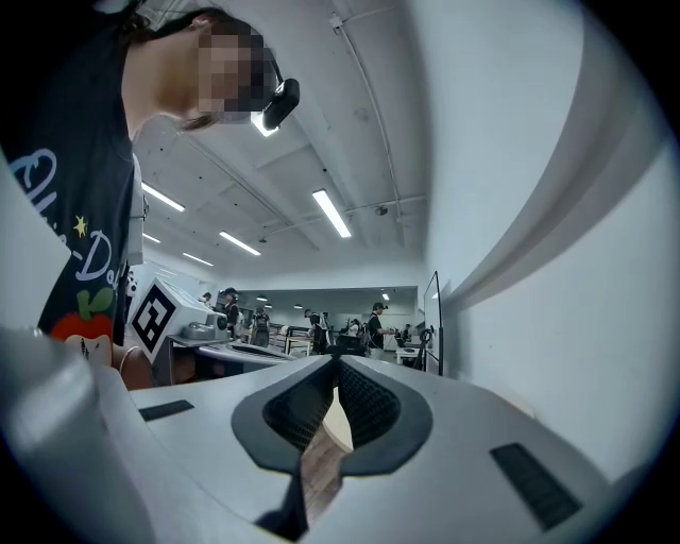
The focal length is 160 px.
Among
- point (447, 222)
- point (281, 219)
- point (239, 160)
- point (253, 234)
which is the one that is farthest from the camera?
point (253, 234)

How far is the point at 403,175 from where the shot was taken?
2016 mm

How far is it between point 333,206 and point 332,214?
174 mm

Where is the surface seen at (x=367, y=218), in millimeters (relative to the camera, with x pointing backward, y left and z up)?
(-3134, -613, 1151)

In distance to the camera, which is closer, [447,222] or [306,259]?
[447,222]

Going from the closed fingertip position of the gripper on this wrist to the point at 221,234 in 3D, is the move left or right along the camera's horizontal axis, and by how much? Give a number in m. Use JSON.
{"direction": "left", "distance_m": 2.639}

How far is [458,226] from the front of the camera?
1.08m

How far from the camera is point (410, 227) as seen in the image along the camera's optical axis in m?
3.09

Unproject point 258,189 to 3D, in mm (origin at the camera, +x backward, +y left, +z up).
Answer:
(-2720, 1519, 1654)

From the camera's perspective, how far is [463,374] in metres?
1.23

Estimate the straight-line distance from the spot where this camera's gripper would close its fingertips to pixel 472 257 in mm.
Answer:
1206

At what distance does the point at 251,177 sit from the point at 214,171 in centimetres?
88.0

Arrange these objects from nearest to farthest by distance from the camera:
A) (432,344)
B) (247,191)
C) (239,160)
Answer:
(432,344), (239,160), (247,191)

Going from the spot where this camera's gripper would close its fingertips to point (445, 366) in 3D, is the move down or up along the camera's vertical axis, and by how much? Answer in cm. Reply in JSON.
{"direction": "down", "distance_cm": 132.4}

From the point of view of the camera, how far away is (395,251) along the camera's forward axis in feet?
12.86

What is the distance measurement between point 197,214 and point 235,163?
2684 millimetres

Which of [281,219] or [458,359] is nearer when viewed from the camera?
[458,359]

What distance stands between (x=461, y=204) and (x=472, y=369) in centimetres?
140.7

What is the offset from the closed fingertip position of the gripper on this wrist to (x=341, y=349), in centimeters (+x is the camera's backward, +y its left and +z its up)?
(-172.1, -6.2, -84.3)

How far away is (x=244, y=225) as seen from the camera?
411.5 centimetres

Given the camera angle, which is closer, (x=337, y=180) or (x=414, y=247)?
(x=337, y=180)

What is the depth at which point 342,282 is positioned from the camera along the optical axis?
4255 mm

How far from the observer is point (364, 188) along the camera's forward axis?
8.269 feet

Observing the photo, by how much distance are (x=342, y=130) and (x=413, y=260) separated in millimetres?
3092

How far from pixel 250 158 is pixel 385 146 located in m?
2.11

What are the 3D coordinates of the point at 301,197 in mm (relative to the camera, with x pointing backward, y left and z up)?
(-2976, 714, 1552)

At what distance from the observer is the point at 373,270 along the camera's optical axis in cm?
401.0
